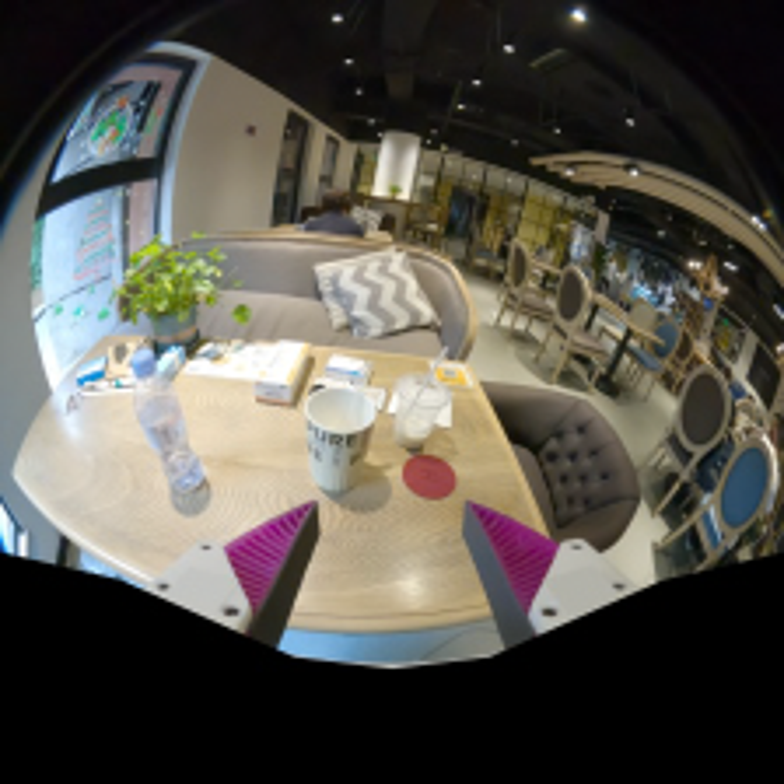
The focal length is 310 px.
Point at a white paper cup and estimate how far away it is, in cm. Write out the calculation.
Location: (341, 421)
Edge pixels: (341, 390), (341, 491)
Size in the image = 491 - 390 = 101 px
Real size ≈ 14.3 cm
Depth = focal length · real size / size in the image = 310 · 14.3 / 101 = 43.9 cm
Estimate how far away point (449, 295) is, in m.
1.390
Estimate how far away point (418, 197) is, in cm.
523.8
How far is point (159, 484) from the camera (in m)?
0.346
